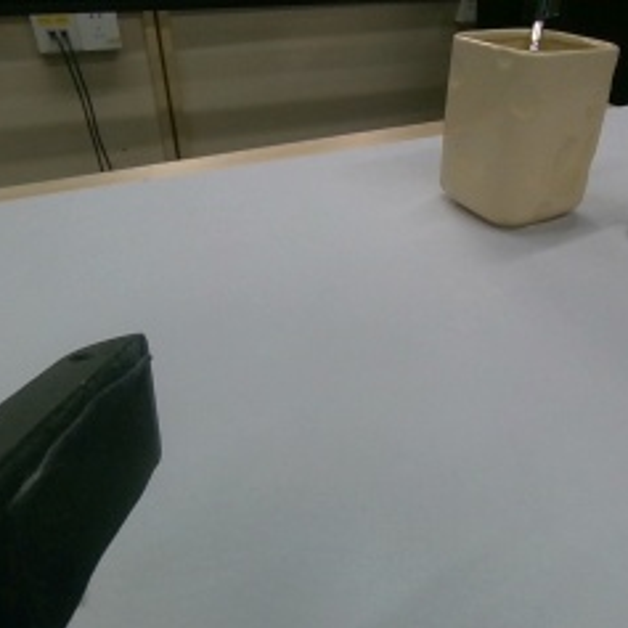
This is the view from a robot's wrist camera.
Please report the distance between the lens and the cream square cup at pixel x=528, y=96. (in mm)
323
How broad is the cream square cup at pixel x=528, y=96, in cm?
9.4
